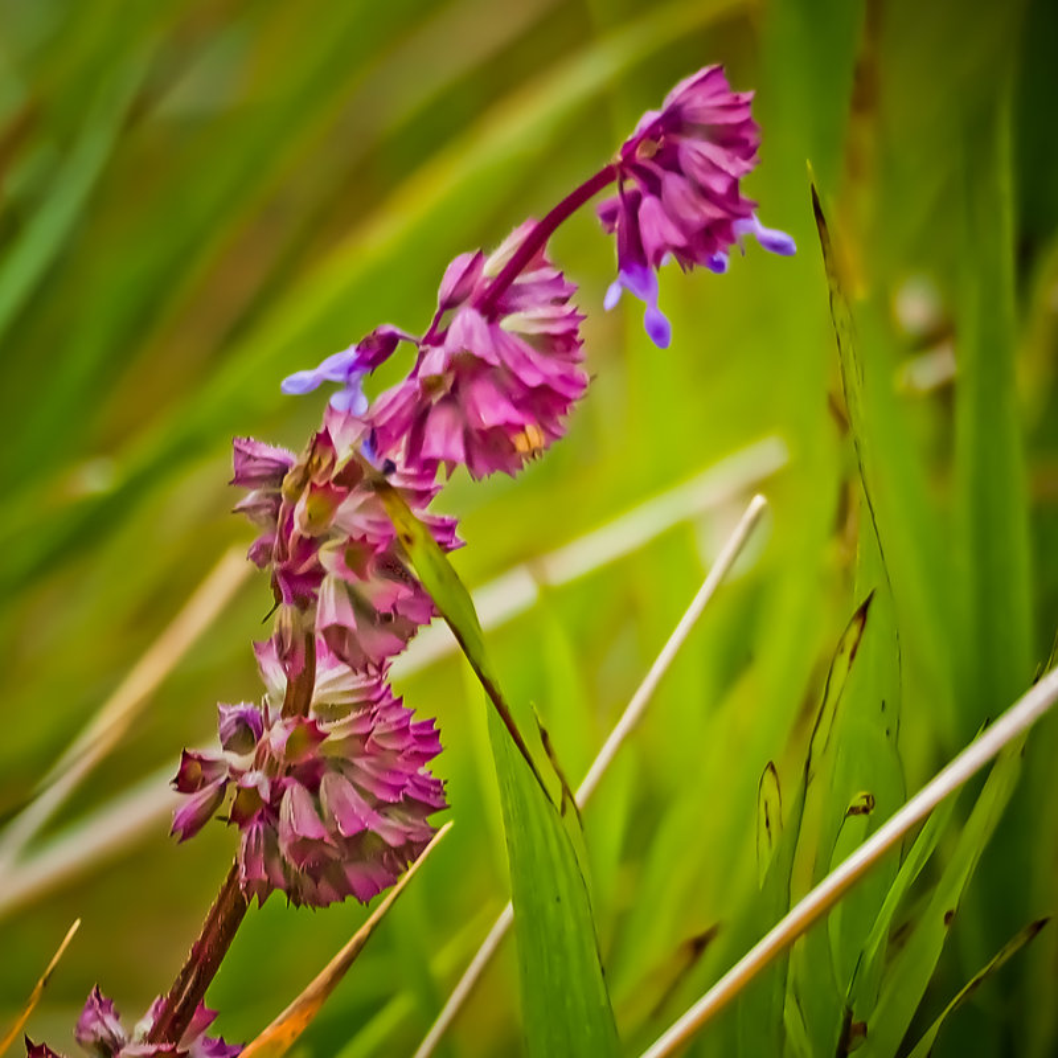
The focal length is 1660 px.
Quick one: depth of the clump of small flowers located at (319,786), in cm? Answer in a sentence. The range from the camera to the clump of small flowers located at (319,786) is 16.8 cm.
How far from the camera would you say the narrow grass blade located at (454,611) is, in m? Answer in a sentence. From the viewpoint of this photo, the narrow grass blade located at (454,611) is 0.164 m away.
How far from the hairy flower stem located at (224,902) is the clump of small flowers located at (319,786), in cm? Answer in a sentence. The real-world distance between the clump of small flowers located at (319,786) and the hairy flower stem located at (224,902) is approximately 1.6 cm.
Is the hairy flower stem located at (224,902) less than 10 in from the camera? Yes
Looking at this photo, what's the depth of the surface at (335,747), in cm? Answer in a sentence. The surface at (335,747) is at a depth of 16.9 cm.
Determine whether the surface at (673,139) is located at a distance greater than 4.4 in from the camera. Yes
